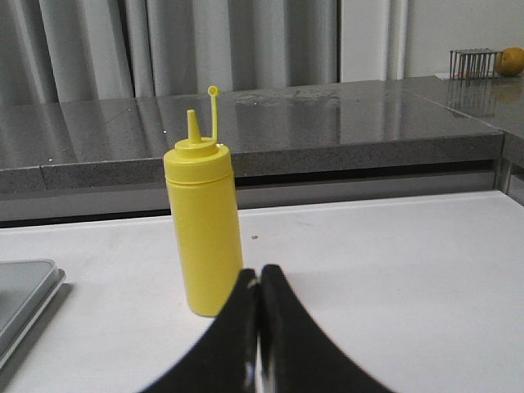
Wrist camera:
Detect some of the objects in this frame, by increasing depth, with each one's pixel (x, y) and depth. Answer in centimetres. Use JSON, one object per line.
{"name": "yellow squeeze bottle", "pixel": [200, 178], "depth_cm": 33.6}
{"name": "gray metal tray", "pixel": [26, 286], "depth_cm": 41.0}
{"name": "black wire basket", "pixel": [476, 63], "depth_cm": 96.4}

